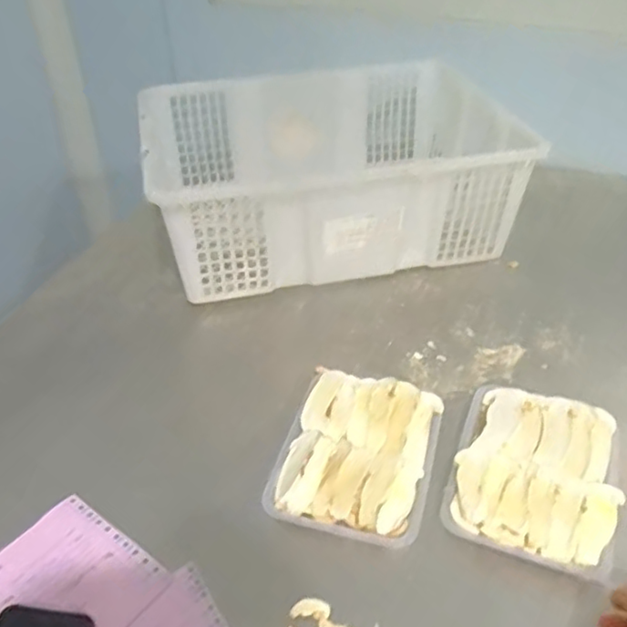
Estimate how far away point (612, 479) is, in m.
0.57
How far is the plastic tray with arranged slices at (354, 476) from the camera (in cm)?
59.9
